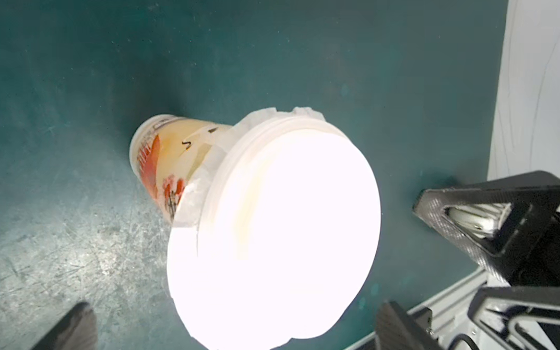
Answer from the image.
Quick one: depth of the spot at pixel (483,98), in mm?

595 mm

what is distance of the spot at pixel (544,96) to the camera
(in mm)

607 mm

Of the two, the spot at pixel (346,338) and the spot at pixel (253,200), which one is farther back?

the spot at pixel (346,338)

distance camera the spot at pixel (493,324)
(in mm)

195 mm

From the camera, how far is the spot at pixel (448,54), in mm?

511 mm

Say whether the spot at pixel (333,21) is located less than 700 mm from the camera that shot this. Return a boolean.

true

